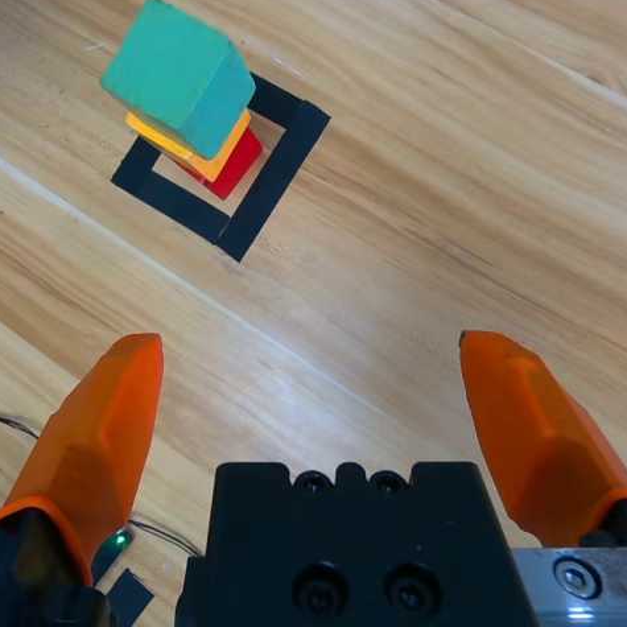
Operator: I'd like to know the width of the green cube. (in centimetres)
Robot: 5.2 cm
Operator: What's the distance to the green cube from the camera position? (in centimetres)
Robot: 19.5 cm
